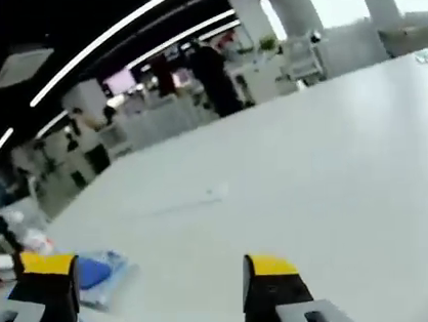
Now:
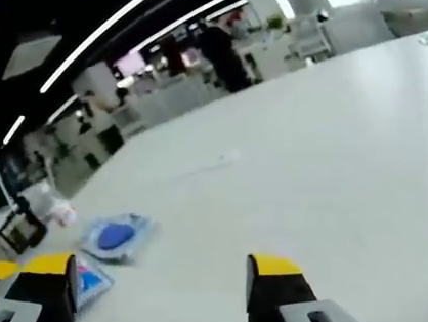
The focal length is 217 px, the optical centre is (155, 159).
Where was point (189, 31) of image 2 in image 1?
[181, 51]
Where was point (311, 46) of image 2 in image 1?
[303, 68]
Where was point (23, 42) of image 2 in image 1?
[14, 53]
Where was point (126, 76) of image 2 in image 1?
[116, 94]
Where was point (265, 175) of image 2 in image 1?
[258, 216]
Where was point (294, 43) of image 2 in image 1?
[286, 65]
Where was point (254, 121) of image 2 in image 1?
[246, 150]
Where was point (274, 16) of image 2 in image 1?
[267, 38]
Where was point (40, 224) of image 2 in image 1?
[18, 248]
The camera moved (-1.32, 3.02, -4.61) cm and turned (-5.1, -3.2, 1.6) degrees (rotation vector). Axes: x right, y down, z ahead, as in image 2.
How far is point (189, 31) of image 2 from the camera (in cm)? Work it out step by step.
In image 1: (181, 51)
Lens distortion: too large to triangulate
Depth ≈ 297.4 cm
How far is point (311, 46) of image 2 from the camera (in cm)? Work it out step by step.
In image 1: (303, 68)
Lens distortion: too large to triangulate
Depth ≈ 208.5 cm
